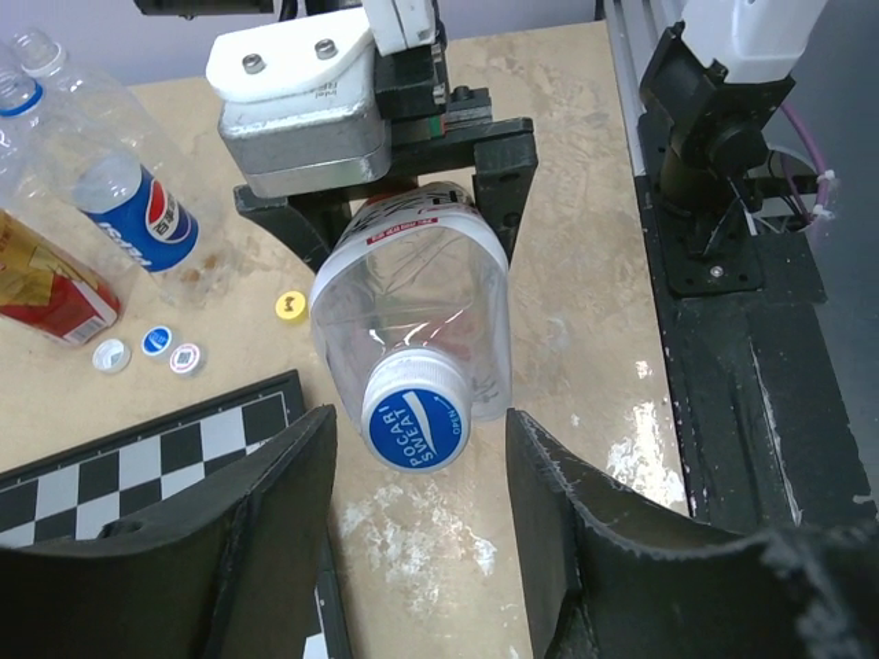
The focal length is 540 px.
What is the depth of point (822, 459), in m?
0.357
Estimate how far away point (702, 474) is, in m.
0.370
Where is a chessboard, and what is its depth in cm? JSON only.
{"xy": [77, 490], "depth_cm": 42.2}
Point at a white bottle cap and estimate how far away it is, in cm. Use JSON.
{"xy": [416, 398], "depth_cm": 14.0}
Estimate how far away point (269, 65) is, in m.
0.139
